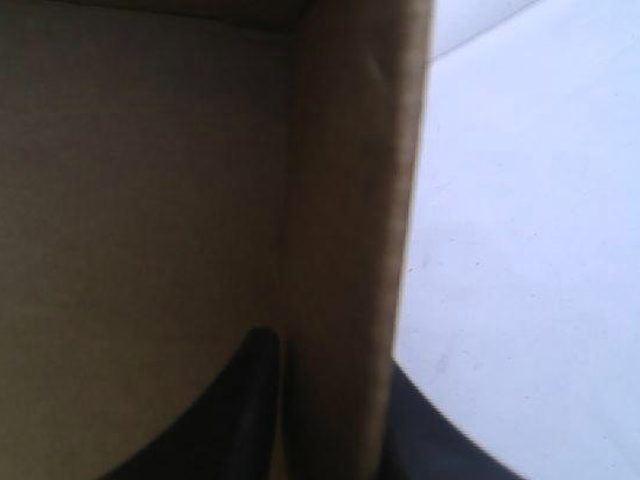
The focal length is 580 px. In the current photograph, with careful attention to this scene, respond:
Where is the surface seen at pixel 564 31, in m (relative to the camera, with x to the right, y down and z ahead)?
(0.132, -0.113, 0.317)

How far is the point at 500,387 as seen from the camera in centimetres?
33.5

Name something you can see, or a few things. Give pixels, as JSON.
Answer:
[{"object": "tray floor", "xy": [107, 197]}]

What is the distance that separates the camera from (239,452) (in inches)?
3.00

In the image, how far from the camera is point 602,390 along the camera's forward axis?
0.346 metres

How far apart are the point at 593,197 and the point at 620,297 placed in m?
0.061

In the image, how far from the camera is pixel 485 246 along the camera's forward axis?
0.325 meters

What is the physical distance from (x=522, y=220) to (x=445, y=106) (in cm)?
7.7

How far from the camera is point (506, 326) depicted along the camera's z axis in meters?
0.332

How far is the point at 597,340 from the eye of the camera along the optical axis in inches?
13.51

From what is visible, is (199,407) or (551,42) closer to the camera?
(199,407)

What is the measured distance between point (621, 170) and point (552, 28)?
0.088m

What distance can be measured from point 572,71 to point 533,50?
0.083 feet

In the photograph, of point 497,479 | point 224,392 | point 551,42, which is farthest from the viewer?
point 551,42

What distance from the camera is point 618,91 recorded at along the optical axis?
1.071ft

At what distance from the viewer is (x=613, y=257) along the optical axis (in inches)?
13.34

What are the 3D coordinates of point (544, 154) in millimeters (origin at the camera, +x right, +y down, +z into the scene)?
(123, -47, 323)

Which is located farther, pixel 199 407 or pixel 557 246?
pixel 557 246
